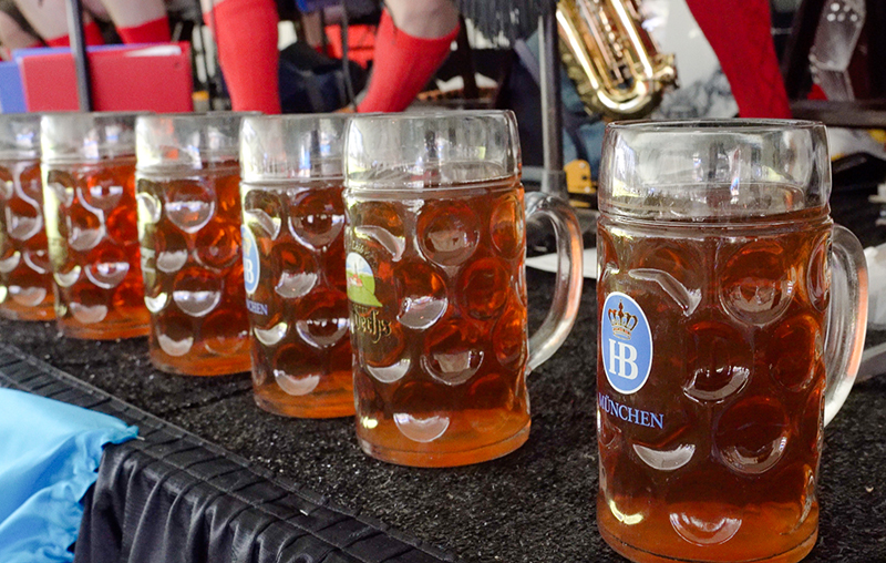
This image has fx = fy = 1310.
Q1. Depth-wise, the red knee-high sock seen at (402, 67) or the mug handle seen at (844, 318): which comes first?
A1. mug handle

Q2. How far would I have to move to get from the dimpled glass mug seen at (444, 287) to the münchen lettering seen at (630, 412) in a straight line (meters)? Number only.
A2. 0.15

Q3. Which is more close to camera, the dimpled glass mug seen at (444, 287) or the glass mug rim seen at (713, 170)?
A3. glass mug rim

Q4. Tell me the distance between the camera and the blue oval logo seen at (625, 344). Answer in meters. Number only.
A4. 0.61

Q5. Work out how far the münchen lettering seen at (630, 412) is from the camera's viewpoint. Answer in meters. Number only.
A5. 0.61

